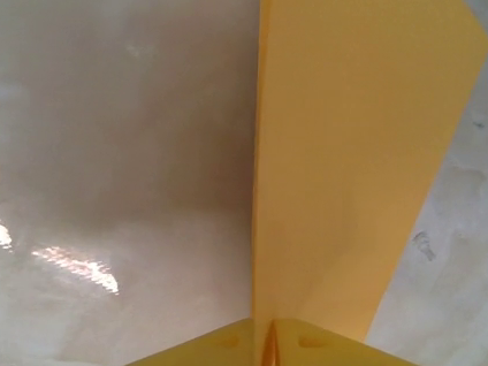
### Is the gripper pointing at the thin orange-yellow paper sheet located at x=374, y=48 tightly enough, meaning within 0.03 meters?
No

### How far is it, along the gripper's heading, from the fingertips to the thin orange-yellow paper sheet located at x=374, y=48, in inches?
2.1 inches

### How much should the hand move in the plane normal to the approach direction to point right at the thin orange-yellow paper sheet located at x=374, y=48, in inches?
Right by 1.1 inches, then up by 1.9 inches

